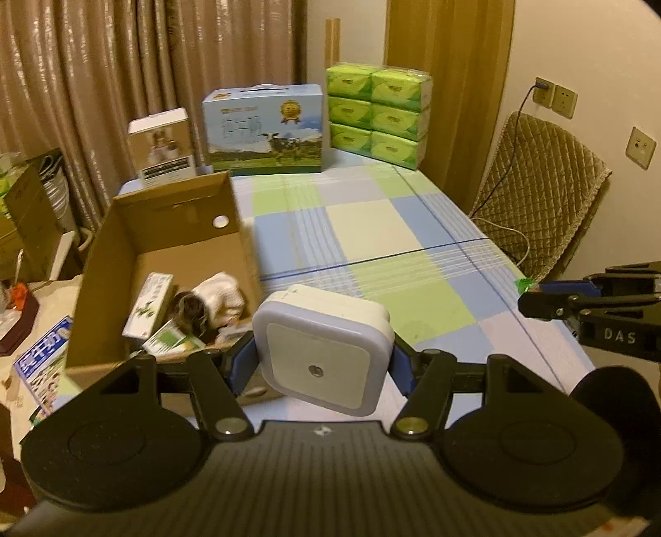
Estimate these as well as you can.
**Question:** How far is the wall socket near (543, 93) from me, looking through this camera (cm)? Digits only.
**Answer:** 68.6

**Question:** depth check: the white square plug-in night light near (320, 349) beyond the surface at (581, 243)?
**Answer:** Nope

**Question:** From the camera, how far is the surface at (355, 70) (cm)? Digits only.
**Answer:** 66.4

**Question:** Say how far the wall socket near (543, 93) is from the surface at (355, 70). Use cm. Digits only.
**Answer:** 63.3

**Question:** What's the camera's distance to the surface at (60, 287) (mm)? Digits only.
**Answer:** 774

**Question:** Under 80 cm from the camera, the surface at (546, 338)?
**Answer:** Yep

